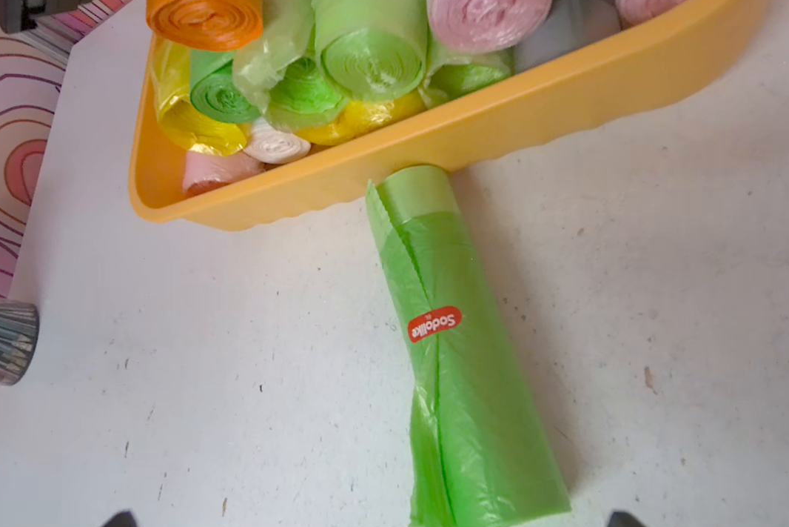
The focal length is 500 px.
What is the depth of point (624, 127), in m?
0.221
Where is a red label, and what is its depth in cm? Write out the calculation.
Pixel: (445, 317)
Edges: (408, 333), (460, 312)
Size in pixels = sqrt((460 - 408)^2 + (333 - 312)^2) = 56 px
Real size ≈ 2.4 cm
Distance from the camera = focal length * real size / size in pixels = 500 * 2.4 / 56 = 21.4 cm
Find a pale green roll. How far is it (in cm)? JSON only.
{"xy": [371, 21], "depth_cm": 20.2}
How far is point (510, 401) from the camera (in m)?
0.192
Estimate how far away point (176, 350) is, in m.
0.378
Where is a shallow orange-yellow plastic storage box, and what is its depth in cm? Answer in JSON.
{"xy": [648, 67], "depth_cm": 16.5}
